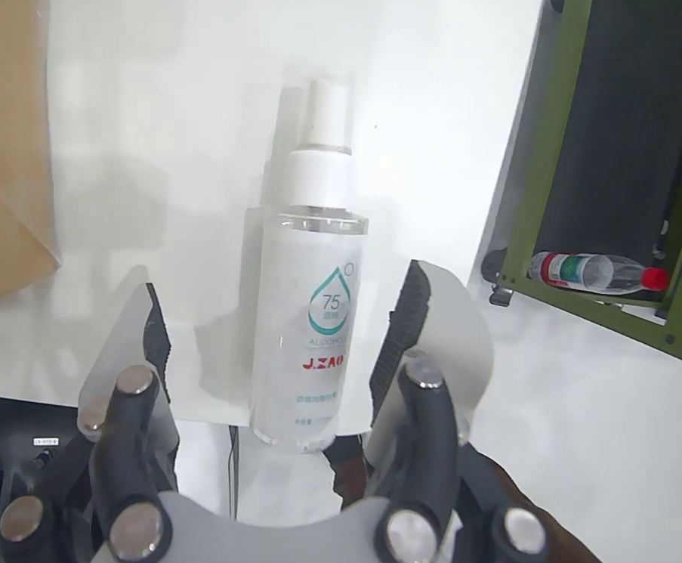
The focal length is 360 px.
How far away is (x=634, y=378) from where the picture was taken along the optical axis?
1.022 m

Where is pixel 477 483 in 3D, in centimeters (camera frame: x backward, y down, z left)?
(-7.7, 4.2, -2.8)

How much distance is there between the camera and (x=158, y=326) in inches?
3.93

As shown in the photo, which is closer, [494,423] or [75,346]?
[75,346]

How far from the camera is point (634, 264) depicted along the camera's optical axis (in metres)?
0.611

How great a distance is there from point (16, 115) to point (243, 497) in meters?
0.931

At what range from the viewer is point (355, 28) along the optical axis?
14.5 centimetres

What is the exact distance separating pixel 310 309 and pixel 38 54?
0.474ft

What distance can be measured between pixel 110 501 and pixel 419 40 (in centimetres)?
18.1

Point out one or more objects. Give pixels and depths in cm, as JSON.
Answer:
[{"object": "green rack", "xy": [605, 310], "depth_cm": 58.1}, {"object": "standing spray bottle", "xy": [306, 266], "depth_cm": 12.5}, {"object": "red-capped bottle", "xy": [598, 272], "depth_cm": 64.0}]

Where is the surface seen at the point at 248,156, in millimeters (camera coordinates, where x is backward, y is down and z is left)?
(-150, -53, 41)

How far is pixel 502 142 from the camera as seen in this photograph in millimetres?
167

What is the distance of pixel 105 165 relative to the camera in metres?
0.139

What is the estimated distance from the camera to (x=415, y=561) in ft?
0.178

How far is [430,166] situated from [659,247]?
79.4 centimetres

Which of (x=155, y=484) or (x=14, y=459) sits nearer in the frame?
(x=155, y=484)

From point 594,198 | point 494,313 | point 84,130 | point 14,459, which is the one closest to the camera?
point 84,130

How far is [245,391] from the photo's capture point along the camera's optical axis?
0.175 metres
